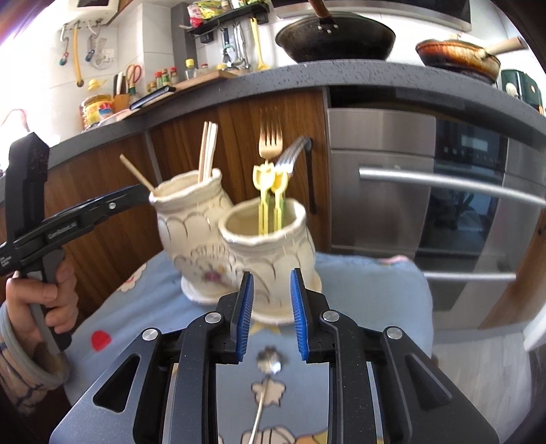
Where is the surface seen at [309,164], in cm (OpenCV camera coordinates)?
(6.5, -11.3, 37.1)

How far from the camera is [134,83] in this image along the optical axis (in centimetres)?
64.2

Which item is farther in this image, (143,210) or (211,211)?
(143,210)

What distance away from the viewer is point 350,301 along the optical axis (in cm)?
22.5

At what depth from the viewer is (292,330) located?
0.686 feet

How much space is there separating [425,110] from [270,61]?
30.39 inches

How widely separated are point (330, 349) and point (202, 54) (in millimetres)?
1270

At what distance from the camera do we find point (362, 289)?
236 mm

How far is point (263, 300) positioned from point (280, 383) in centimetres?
8.6

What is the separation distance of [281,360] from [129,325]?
21.1 centimetres

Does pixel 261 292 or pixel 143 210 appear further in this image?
pixel 143 210

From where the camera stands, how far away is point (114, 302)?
0.837 feet

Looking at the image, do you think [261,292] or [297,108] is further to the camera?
[297,108]

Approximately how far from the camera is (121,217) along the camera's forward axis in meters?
0.443

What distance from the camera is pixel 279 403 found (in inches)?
5.45

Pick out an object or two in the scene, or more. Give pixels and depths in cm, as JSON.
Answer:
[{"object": "metal spoon", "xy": [270, 364], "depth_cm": 17.3}, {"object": "fork jar", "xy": [273, 253], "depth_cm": 16.8}, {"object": "blue flowered cloth", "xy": [369, 294], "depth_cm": 22.8}, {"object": "forks", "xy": [271, 143], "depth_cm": 22.7}]

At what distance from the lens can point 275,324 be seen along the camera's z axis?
0.219m

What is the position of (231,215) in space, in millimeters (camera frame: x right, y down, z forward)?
(-41, -10, 205)
